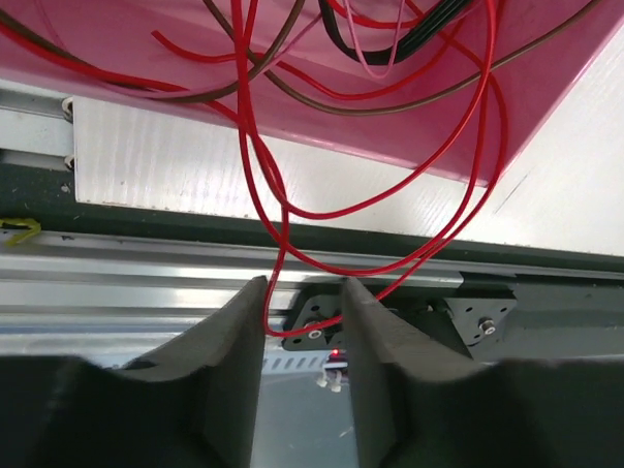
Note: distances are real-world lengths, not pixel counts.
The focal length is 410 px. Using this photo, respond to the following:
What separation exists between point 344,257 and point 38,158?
0.180 m

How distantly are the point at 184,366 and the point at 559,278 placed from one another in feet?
1.266

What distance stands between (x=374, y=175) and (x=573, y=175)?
0.469ft

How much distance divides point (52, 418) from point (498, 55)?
0.161m

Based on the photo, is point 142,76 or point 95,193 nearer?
point 142,76

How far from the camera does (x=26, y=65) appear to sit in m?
0.084

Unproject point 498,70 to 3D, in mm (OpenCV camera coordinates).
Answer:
(64, -56, 140)

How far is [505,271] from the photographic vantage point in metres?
0.341

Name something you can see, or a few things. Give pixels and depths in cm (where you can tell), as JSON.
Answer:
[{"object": "aluminium rail", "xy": [130, 270], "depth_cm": 22.8}, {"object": "thin red wire", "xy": [480, 141]}, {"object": "pink box", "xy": [130, 48], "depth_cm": 10.7}]

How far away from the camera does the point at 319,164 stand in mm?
211

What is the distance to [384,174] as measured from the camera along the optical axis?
8.90 inches

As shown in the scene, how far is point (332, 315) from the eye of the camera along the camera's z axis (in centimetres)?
29.6

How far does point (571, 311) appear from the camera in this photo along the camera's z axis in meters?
0.411

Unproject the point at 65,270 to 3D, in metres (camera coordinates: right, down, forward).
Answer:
(-0.134, 0.020, 0.217)

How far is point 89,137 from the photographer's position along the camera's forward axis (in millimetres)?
171

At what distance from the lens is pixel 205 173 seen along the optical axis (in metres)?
0.198

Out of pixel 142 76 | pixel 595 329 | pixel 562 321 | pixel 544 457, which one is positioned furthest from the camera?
pixel 595 329

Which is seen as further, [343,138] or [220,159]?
[220,159]
